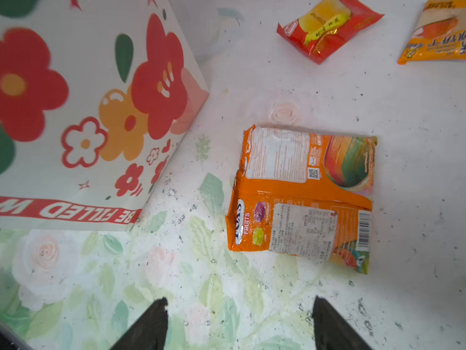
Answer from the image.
Q1. How far off are the gripper fingertips from the orange-white snack packet at (300, 208)?
(A) 12.2 centimetres
(B) 7.2 centimetres
A1. A

Q2. Right or left: which way to slide the gripper toward the yellow-orange packet at (462, 29)?
(A) left
(B) right
A2. B

Q3. How far forward of the tool tip is the yellow-orange packet at (462, 29), along the tool axis?
(A) 5.1 centimetres
(B) 39.0 centimetres
(C) 10.1 centimetres
(D) 19.8 centimetres
A3. D

Q4. To aim the TCP right at the yellow-orange packet at (462, 29), is that up or down in the image?
(A) up
(B) down
A4. A

